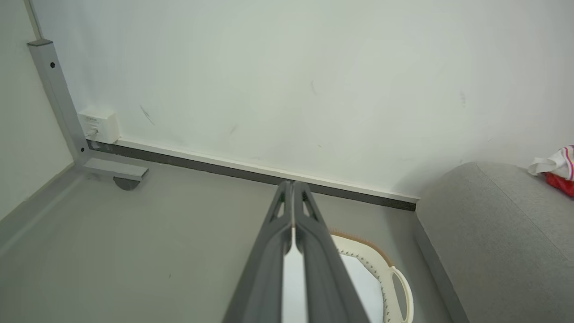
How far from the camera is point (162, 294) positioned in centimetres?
46.1

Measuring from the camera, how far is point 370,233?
0.74 meters

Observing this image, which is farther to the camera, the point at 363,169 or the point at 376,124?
the point at 363,169

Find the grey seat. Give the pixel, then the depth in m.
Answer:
[502, 233], 0.434 m

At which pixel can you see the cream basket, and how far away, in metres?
(381, 278), 0.483 metres

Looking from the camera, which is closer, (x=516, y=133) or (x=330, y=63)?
(x=330, y=63)

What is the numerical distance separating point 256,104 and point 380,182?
0.51 m

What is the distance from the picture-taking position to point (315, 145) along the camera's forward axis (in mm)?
710

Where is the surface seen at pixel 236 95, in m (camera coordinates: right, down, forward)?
(-0.147, -0.215, 0.621)

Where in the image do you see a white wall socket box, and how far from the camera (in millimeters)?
[97,126], 639 millimeters

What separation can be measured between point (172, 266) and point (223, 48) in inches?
21.72

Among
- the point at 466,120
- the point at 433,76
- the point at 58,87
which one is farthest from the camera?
the point at 466,120

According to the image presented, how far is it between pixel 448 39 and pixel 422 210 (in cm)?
46.9

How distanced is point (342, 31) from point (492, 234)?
567 millimetres

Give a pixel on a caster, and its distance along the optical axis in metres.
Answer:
(127, 184), 0.632 metres

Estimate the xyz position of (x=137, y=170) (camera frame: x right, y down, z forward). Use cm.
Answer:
(-43.0, -0.3, 61.5)

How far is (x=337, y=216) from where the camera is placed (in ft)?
2.50

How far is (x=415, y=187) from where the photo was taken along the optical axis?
802 millimetres

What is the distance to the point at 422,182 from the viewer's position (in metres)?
0.79

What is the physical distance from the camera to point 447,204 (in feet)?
1.91

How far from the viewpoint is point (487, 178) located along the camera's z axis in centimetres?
51.9
